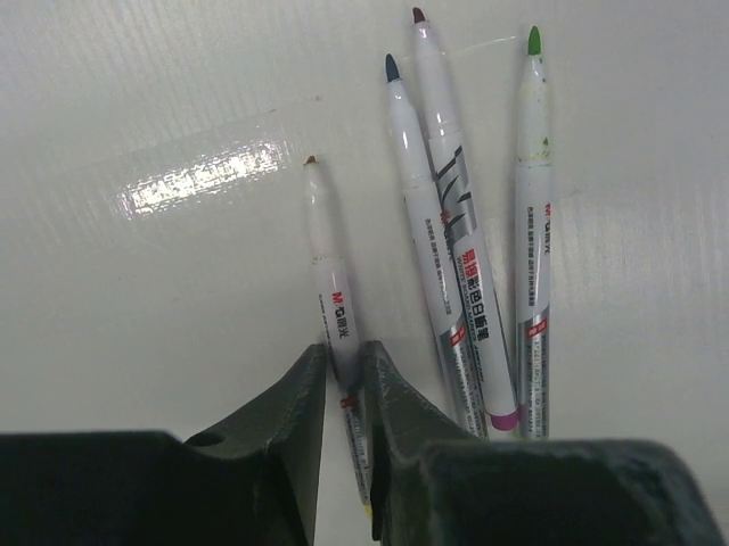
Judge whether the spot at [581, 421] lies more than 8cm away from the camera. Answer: yes
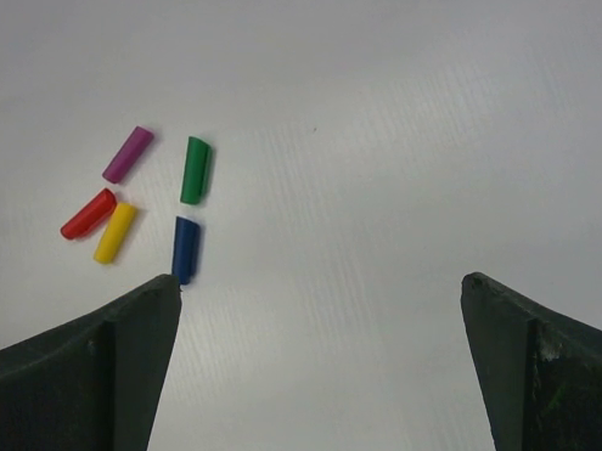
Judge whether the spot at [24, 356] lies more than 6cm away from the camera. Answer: yes
